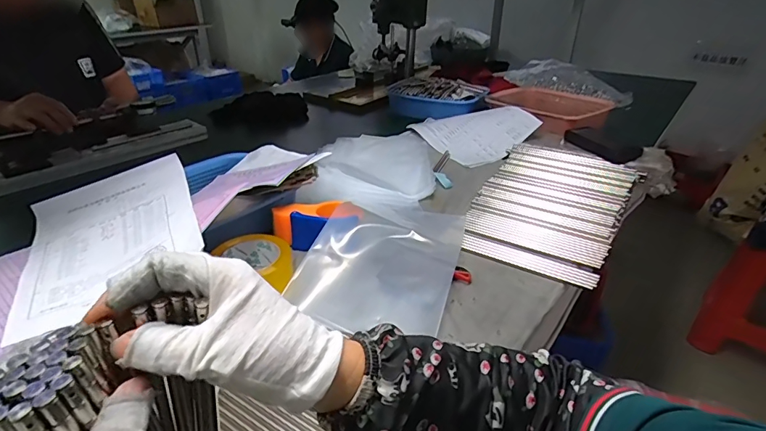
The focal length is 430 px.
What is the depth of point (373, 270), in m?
0.61
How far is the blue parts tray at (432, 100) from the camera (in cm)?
125.6
